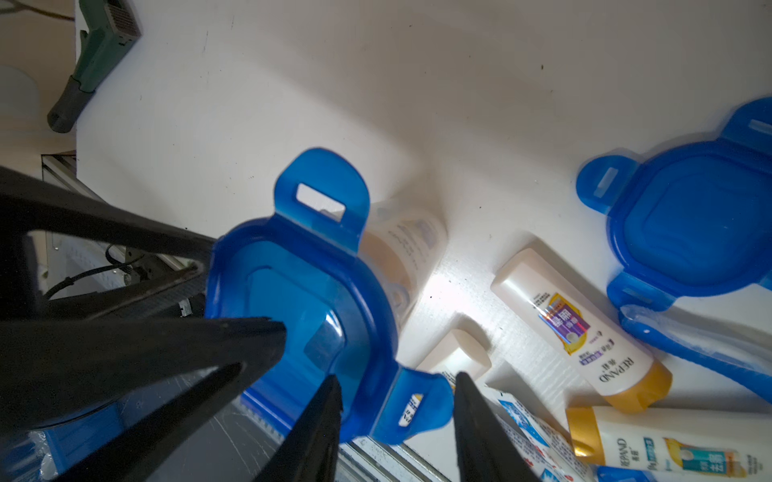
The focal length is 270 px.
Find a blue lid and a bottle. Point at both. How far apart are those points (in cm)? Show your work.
Blue lid: pixel (687, 205), depth ≈ 15.9 cm
Bottle: pixel (612, 360), depth ≈ 17.4 cm
Offset in the image plane ≈ 9.8 cm
Depth offset = 17.4 − 15.9 = 1.5 cm
Total distance = √(offset in the image plane² + depth offset²) = √(9.8² + 1.5²) = 9.9 cm
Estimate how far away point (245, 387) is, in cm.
9.5
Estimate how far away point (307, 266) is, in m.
0.09
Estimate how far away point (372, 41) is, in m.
0.21
